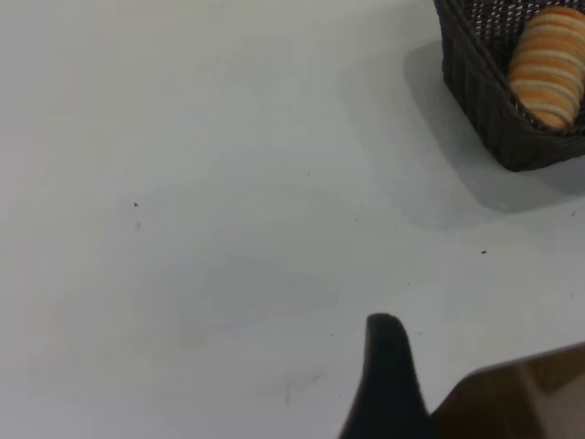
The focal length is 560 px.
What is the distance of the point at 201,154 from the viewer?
20.22 inches

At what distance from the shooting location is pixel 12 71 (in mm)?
562

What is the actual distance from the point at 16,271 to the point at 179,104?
0.207m

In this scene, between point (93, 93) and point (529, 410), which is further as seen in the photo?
point (93, 93)

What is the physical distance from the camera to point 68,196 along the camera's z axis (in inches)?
19.54

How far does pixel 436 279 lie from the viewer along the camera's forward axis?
17.83 inches

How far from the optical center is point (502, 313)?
43.9cm

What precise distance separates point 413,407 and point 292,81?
0.490 metres

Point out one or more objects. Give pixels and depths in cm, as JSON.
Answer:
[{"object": "bread", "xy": [548, 64], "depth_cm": 47.4}, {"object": "basket", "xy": [484, 101], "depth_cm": 45.8}]

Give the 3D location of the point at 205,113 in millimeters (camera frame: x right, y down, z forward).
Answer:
(-89, -107, 534)

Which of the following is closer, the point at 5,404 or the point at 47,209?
the point at 5,404

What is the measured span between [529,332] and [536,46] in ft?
0.804

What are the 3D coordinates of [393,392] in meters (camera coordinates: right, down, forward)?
(0.016, 0.028, 0.094)

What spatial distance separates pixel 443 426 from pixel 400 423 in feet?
1.143

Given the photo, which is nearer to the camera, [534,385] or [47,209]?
[534,385]

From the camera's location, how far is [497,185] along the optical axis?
0.491 metres

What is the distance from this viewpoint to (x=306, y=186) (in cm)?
49.6

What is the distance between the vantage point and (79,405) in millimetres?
416
